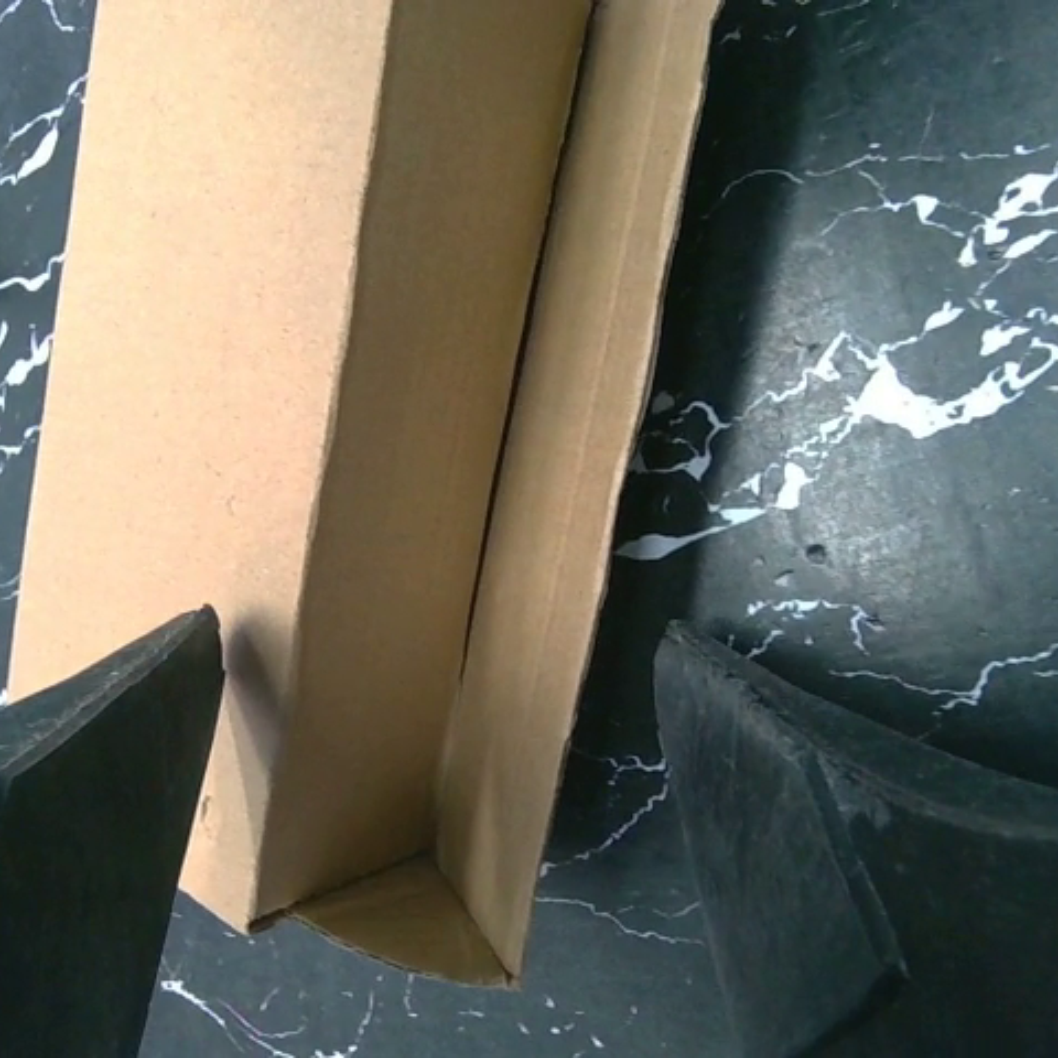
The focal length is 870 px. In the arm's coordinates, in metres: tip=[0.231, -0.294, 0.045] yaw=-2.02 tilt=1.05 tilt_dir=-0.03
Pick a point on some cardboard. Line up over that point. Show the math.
Cardboard: pixel (296, 439)
Where the gripper would land: (491, 638)
Offset right in the picture ≈ -0.013 m
Offset up in the picture ≈ 0.035 m
Picture right, in the arm's axes = (cos(yaw), sin(yaw)) = (cos(-2.02), sin(-2.02)) = (-0.434, -0.901)
Picture up, in the arm's axes = (-sin(yaw), cos(yaw)) = (0.901, -0.434)
Move = offset right × picture right + offset up × picture up = -0.013 × (-0.434, -0.901) + 0.035 × (0.901, -0.434) = (0.037, -0.003) m
New position = tip + move = (0.231, -0.294) + (0.037, -0.003) = (0.268, -0.297) m
Distance to move = √(0.037² + (-0.003)²) = 0.037 m
Lined up before moving (within 0.02 m)? 0.037 ≥ 0.02, so no
